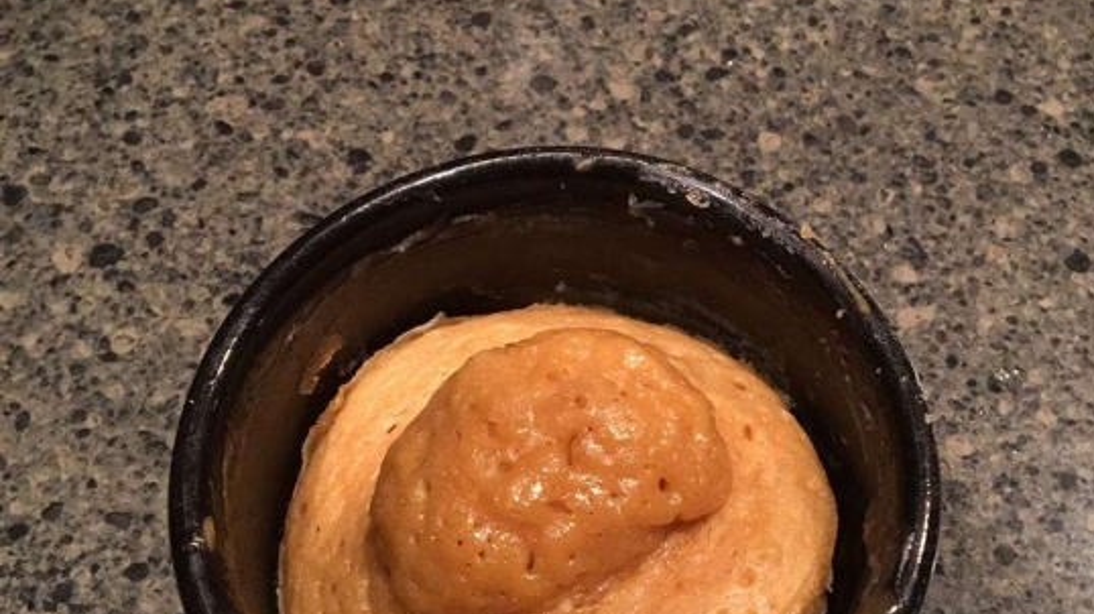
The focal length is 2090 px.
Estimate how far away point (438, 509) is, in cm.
25.0
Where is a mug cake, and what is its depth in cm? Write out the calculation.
Position in the image: (552, 549)
Endpoints: (279, 590), (832, 509)
Size in the image = √((832 - 279)² + (590 - 509)²) = 559 px
Actual size ≈ 6.8 cm
Depth = focal length × actual size / size in the image = 2090 × 6.8 / 559 = 25.4 cm
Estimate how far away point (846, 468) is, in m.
0.275
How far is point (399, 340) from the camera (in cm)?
29.2
